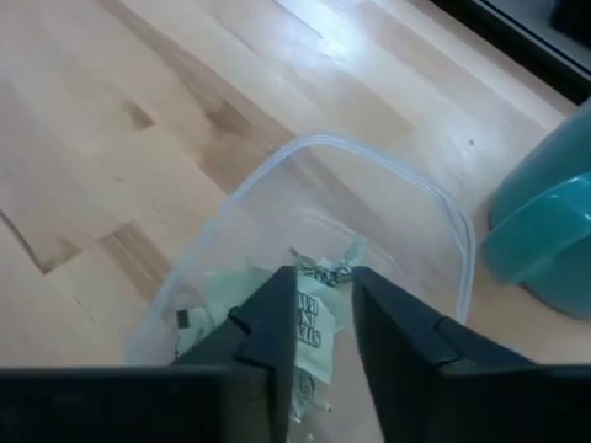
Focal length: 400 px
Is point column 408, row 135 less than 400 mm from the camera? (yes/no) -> Yes.
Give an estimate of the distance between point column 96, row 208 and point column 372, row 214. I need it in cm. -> 13.9 cm.
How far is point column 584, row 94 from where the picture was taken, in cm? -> 30.7 cm.
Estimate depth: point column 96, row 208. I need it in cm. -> 18.9 cm.
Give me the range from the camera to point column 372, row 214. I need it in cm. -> 21.9 cm.
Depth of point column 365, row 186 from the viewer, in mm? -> 228 mm.
